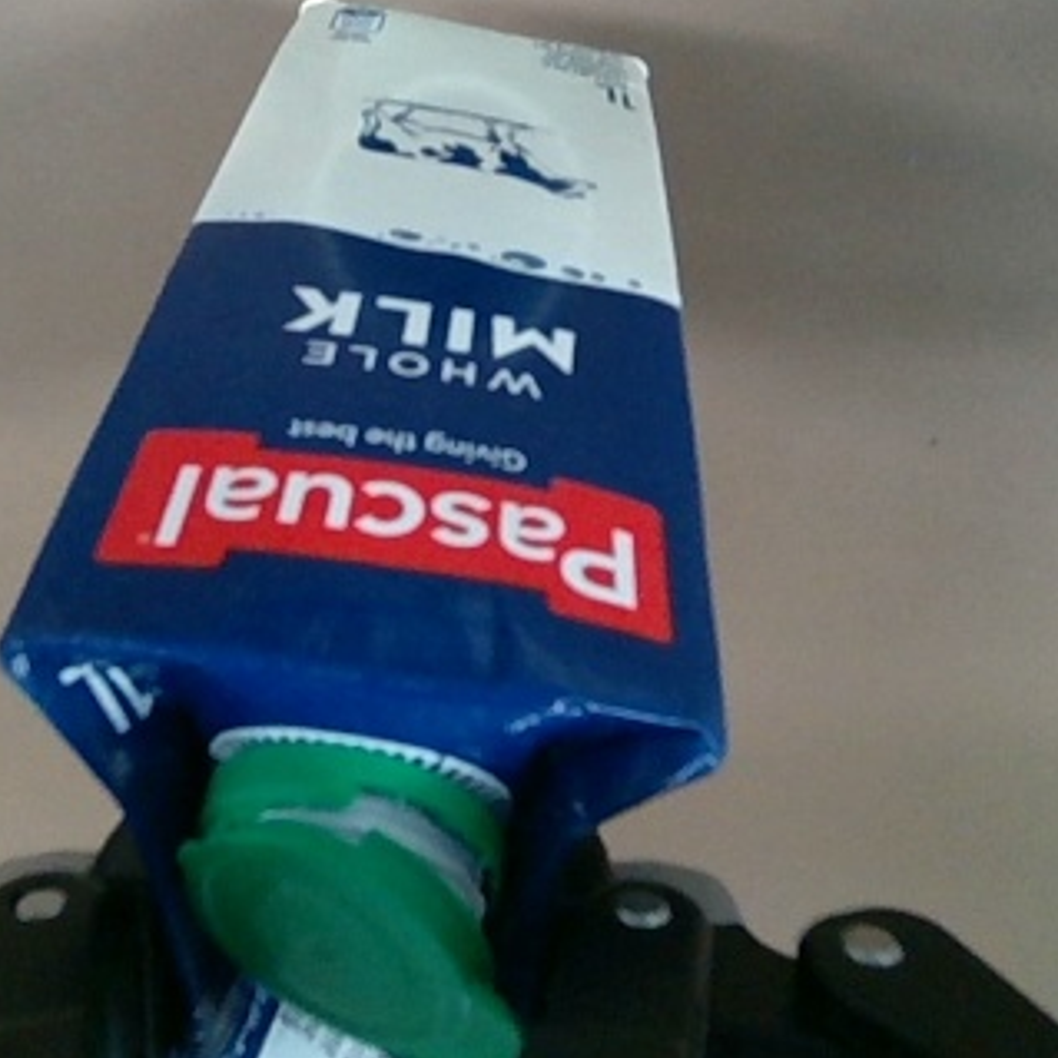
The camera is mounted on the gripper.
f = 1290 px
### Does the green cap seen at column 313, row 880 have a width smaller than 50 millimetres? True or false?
true

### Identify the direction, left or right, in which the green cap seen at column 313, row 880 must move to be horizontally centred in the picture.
right

